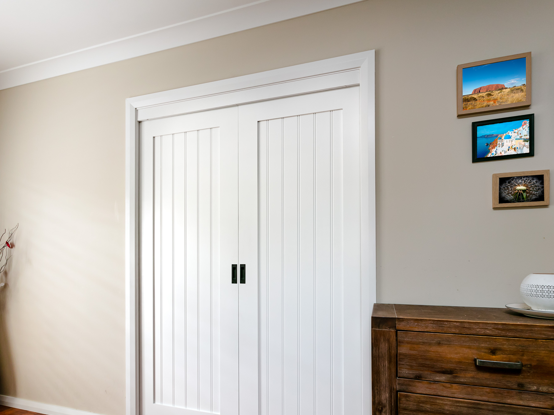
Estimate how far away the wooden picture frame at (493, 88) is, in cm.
166.0
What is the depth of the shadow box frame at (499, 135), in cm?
165.8
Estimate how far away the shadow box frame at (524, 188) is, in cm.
160.9
